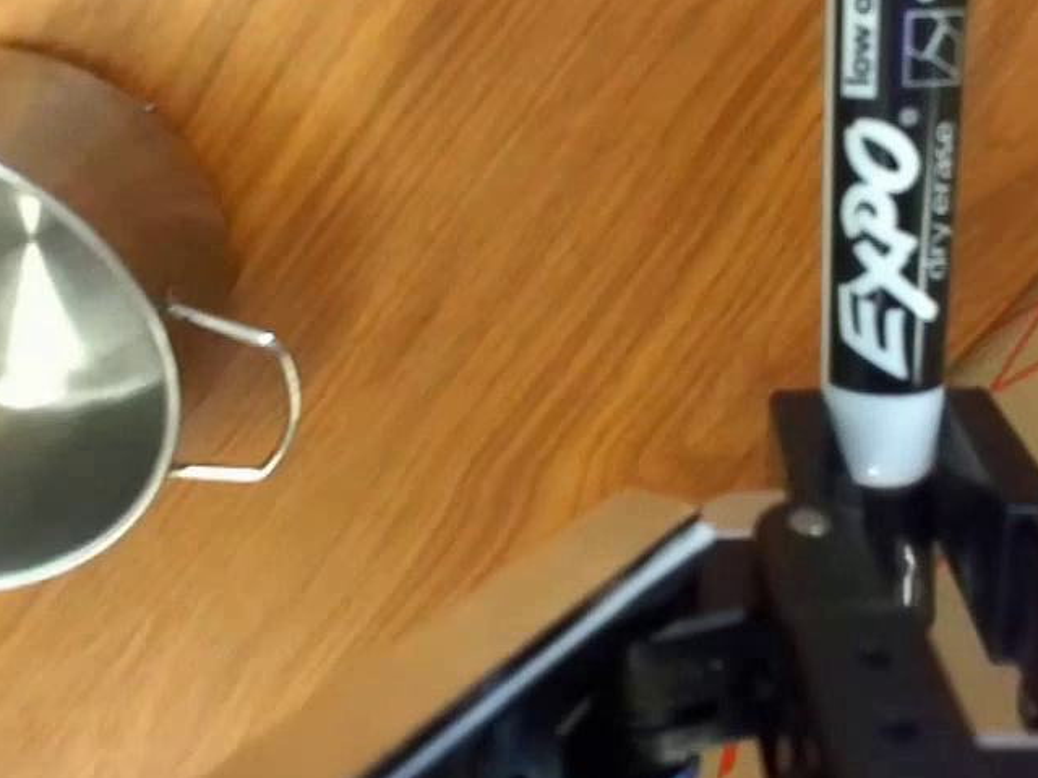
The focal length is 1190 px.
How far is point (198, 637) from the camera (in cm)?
32.5
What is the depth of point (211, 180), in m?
0.270
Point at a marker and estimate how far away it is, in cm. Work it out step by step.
Pixel: (875, 198)
Edge pixels: (826, 116), (960, 119)
Size in pixels = √((960 - 826)² + (119 - 116)²) = 134 px
Physical size ≈ 1.6 cm
Depth = focal length × physical size / size in pixels = 1190 × 1.6 / 134 = 14.2 cm
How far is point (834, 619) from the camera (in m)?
0.102
